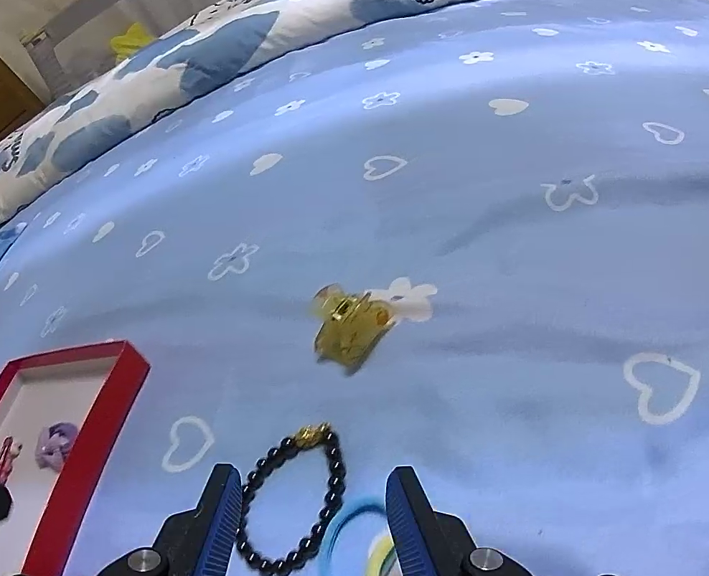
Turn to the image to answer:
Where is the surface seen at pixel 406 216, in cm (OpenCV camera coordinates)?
(3.6, -4.9, 30.0)

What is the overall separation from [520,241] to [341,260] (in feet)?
0.38

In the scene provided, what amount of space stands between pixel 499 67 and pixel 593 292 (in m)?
0.35

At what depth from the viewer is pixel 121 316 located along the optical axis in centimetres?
34.8

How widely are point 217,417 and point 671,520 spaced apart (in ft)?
0.76

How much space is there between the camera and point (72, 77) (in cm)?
135.8

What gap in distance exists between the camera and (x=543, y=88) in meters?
0.38

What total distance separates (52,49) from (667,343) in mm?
1960

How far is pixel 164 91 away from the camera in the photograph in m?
0.80

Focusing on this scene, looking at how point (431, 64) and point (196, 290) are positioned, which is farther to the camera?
point (431, 64)

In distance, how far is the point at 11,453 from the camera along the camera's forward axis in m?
0.28

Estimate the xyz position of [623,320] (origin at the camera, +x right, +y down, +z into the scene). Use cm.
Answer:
(13.4, 1.0, 19.0)

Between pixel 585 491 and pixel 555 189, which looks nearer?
pixel 585 491

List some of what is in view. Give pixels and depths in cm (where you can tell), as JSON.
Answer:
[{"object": "red-rimmed tray", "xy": [117, 402], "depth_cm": 25.5}, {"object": "gold clip", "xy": [350, 326], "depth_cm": 22.7}, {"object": "black bead bracelet", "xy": [300, 498]}]

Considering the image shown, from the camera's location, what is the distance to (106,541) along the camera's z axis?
0.623 feet

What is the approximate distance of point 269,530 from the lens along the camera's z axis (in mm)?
173

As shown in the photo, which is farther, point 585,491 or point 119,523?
point 119,523

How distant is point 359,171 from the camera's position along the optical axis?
1.196 feet
